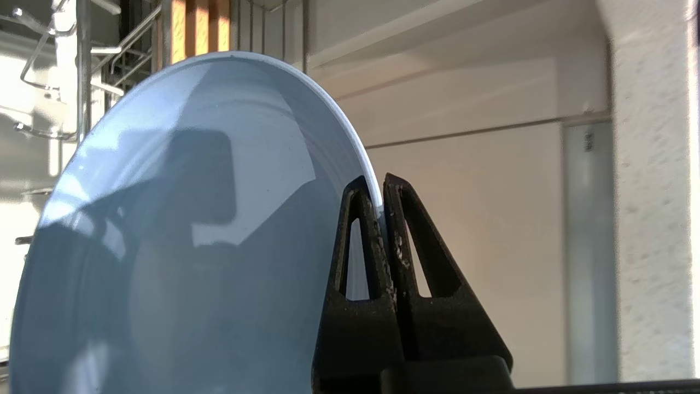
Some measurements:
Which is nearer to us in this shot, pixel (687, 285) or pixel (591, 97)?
pixel (687, 285)
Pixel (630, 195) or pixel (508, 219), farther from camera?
pixel (508, 219)
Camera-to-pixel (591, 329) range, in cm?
28
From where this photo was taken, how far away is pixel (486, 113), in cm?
33
